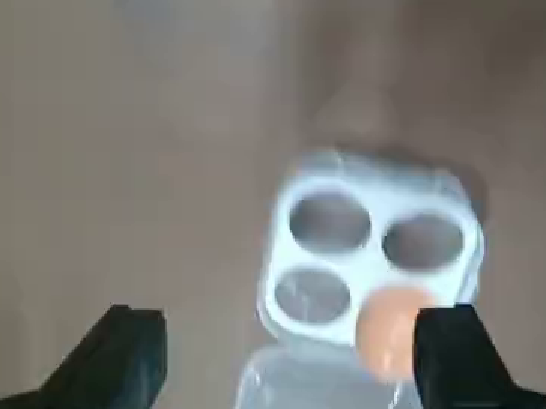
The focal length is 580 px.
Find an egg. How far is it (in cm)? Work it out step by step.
Position in the image: (388, 316)
Edge pixels: (375, 377), (403, 286)
Size in the image = √((403 - 375)² + (377 - 286)²) = 95 px
Physical size ≈ 4.5 cm
Distance = focal length × physical size / size in the image = 580 × 4.5 / 95 = 27.5 cm
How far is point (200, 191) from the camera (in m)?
0.314
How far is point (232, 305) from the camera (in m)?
0.341
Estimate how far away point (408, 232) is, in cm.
30.3
